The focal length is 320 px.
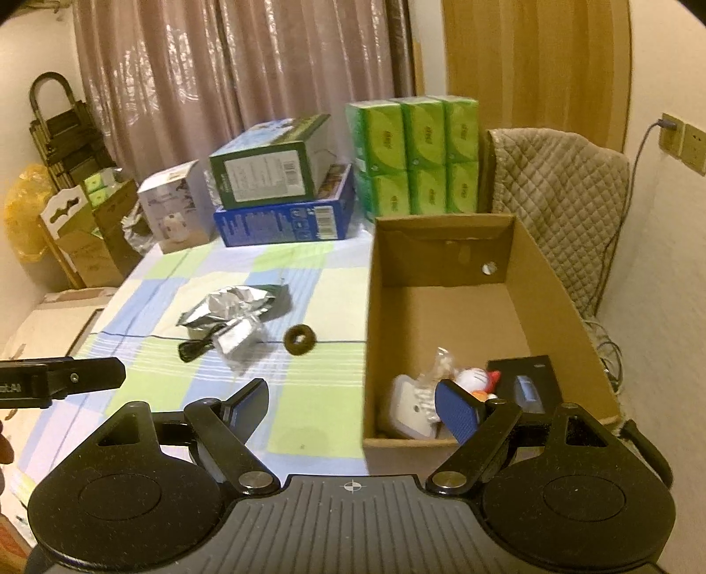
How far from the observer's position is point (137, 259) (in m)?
1.271

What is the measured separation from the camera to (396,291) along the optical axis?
20.56 inches

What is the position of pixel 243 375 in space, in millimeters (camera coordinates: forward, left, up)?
(439, 151, -97)

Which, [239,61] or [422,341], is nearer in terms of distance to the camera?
[422,341]

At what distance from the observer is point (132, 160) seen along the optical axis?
1537 mm

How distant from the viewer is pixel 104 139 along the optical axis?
145.2cm

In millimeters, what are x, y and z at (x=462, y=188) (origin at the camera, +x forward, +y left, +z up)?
(630, -230, 245)

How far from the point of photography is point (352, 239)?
664 mm

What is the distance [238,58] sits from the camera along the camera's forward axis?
1.151m

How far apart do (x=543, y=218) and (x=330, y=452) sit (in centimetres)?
70.4

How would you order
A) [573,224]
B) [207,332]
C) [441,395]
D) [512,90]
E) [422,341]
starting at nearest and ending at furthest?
[441,395] → [422,341] → [207,332] → [512,90] → [573,224]

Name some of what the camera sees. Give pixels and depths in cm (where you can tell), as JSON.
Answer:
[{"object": "silver foil bag", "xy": [229, 304], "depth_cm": 51.2}, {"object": "quilted chair", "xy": [561, 194], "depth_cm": 64.5}, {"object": "open cardboard box", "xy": [551, 304], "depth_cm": 33.3}, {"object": "dark ring", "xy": [299, 339]}, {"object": "black case", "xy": [527, 379], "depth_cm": 32.2}]

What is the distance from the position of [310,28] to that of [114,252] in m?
1.303

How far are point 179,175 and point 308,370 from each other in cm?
53.0

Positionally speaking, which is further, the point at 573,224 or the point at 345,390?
the point at 573,224

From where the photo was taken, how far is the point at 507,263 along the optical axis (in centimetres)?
48.1

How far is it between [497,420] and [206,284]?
0.628 m

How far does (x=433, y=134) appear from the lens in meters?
0.542
